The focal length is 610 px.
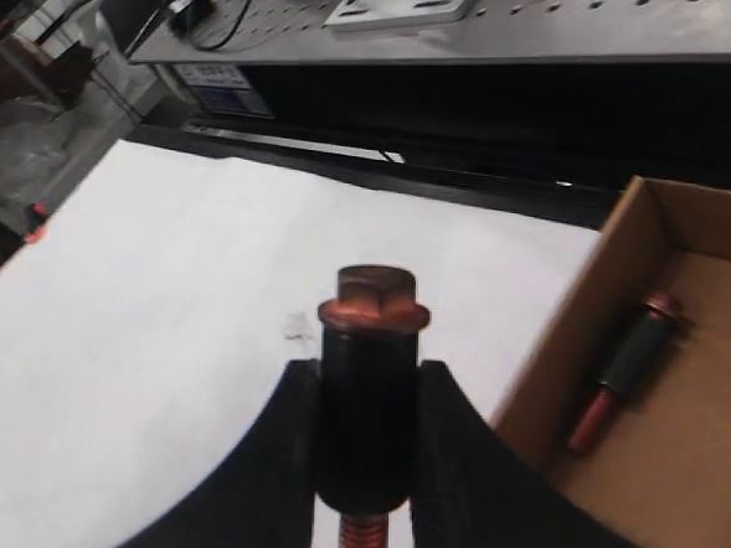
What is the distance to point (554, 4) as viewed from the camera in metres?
0.343

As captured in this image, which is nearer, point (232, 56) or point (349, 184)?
point (349, 184)

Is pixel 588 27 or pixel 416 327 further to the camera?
pixel 588 27

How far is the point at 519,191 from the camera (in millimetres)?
363

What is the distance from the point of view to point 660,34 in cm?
28.8

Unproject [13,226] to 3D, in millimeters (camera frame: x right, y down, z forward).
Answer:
(-1140, -156, 1973)

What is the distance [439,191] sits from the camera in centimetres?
39.4

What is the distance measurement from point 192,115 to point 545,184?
46.5 cm

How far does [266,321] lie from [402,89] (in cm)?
18.3

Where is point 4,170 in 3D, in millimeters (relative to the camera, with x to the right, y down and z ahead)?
(-1229, -354, 2067)

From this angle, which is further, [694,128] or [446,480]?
[694,128]

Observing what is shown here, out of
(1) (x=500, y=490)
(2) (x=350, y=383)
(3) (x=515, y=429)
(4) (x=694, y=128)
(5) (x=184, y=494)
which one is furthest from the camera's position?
(5) (x=184, y=494)

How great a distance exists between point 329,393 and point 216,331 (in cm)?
31.5

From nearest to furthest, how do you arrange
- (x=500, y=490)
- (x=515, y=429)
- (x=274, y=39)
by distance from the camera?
(x=500, y=490)
(x=515, y=429)
(x=274, y=39)

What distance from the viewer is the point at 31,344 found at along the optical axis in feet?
1.688

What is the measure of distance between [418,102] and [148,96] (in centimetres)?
179.4

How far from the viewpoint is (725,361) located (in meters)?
0.242

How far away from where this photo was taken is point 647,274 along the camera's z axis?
264 mm

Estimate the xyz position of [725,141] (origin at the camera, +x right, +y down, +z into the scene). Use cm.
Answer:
(17.2, -6.3, 28.9)

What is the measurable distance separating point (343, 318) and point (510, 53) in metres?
0.279

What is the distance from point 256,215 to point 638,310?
0.957 ft

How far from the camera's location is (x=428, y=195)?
0.395 meters

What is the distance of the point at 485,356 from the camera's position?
11.70 inches
